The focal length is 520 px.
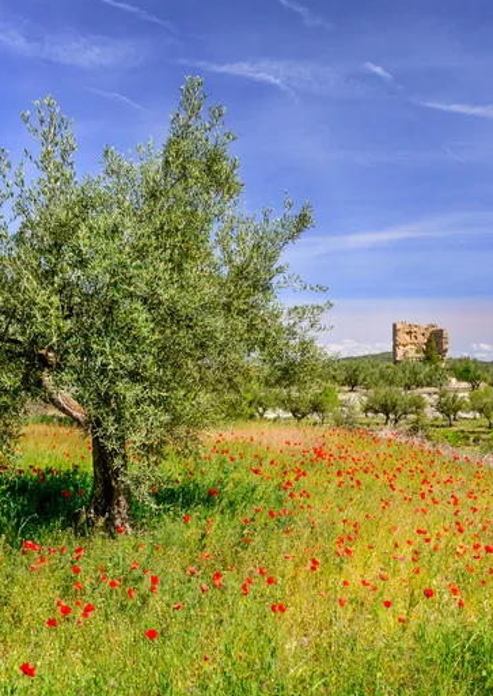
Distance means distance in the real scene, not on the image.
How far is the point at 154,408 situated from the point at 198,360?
167 cm

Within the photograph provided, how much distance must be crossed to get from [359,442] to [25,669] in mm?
14583

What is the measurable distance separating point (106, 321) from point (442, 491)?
9069mm

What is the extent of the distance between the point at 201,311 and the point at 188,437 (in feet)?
6.99

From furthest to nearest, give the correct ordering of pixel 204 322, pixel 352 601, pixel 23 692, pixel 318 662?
pixel 204 322 > pixel 352 601 > pixel 318 662 > pixel 23 692

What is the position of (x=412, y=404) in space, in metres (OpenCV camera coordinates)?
(18.33, 6.24, 57.01)

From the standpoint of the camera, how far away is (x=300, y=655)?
493cm

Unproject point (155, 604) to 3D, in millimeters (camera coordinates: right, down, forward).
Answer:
(-1020, 2869, 5734)

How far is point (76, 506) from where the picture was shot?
30.9 feet

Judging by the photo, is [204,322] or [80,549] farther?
[204,322]

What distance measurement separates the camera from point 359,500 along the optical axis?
1059cm

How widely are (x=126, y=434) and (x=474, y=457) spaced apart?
50.6 ft

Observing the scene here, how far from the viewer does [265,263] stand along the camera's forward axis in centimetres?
1045

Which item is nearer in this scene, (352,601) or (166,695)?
(166,695)

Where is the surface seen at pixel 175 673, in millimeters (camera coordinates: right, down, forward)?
(-640, 2944, 4609)

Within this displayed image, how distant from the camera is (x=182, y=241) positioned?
28.1 ft

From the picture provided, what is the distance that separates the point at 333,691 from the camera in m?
4.35

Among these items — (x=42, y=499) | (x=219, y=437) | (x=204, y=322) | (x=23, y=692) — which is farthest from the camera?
(x=219, y=437)

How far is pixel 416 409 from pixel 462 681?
5509cm

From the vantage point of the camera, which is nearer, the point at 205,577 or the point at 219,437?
the point at 205,577

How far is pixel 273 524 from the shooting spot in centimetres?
852

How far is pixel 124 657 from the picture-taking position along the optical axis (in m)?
4.80

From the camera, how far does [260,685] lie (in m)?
4.36
